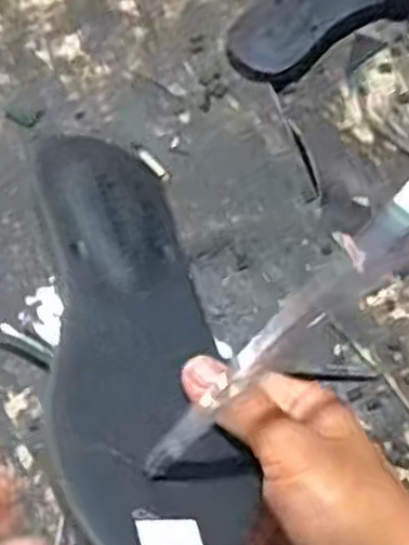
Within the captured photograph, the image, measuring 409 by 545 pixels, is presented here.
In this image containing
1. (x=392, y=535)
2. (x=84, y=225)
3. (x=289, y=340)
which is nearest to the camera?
(x=392, y=535)

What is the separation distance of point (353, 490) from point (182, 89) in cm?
52.4

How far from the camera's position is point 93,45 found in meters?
0.80

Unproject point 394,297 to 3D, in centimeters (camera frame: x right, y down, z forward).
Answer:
(16.1, 2.2, 70.8)

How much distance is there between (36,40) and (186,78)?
0.457ft

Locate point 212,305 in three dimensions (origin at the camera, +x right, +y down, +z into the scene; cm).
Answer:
(0.7, 2.8, 70.3)

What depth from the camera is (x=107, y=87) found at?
0.78 meters

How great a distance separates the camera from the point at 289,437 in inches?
13.44

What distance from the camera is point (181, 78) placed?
786 millimetres

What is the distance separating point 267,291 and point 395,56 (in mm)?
257

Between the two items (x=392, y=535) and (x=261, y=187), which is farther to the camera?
(x=261, y=187)

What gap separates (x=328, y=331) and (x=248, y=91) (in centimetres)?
23.1

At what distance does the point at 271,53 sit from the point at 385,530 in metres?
0.55

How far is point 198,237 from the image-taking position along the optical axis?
72.7 cm

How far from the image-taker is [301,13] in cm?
80.0

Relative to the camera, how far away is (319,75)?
0.79 metres

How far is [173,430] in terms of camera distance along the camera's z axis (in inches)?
13.46

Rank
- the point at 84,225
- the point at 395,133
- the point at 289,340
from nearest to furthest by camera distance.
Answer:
the point at 84,225 < the point at 289,340 < the point at 395,133

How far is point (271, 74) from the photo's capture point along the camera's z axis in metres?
0.78

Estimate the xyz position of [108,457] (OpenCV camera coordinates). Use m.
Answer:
(-0.037, 0.072, 0.321)

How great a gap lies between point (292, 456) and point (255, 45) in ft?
1.74

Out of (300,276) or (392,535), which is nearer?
(392,535)
